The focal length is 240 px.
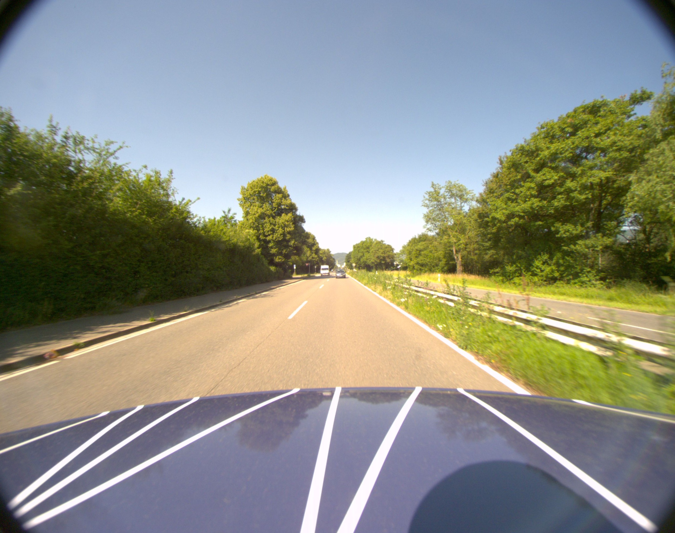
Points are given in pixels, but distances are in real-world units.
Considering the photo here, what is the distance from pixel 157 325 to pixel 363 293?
10.3 metres

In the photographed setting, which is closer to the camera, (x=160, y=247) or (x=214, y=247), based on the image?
(x=160, y=247)

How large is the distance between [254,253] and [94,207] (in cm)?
1530

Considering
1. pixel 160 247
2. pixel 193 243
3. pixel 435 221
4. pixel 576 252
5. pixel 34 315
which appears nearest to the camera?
pixel 34 315

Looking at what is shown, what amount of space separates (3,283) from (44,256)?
1.10 meters

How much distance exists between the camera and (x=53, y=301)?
7038 mm

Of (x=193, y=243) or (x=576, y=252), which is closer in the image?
(x=193, y=243)

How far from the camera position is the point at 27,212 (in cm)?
660

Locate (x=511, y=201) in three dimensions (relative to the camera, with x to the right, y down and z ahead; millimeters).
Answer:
(12957, -5050, 17813)

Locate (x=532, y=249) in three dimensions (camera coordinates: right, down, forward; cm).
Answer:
(1597, -164, 1950)

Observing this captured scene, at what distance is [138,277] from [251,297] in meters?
6.06

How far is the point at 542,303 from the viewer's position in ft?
38.1

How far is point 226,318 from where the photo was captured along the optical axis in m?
8.62

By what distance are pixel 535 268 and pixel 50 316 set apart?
86.0 ft

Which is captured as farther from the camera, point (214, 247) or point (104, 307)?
point (214, 247)

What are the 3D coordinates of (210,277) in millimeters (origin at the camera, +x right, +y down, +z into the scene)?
(-8202, 533, 15171)

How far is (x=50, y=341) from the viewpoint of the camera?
5740 mm

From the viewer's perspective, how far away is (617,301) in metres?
11.8

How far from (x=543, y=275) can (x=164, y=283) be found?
2572 cm

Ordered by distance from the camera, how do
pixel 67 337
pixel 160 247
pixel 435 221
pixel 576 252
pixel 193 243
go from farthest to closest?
pixel 435 221
pixel 576 252
pixel 193 243
pixel 160 247
pixel 67 337

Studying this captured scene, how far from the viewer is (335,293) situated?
15.7 m

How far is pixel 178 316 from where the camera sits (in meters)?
8.70

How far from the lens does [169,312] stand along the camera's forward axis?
9.32 m
